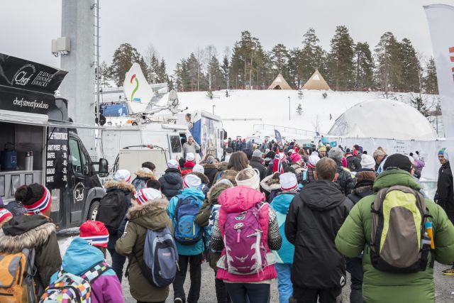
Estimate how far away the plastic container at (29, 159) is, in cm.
736.3
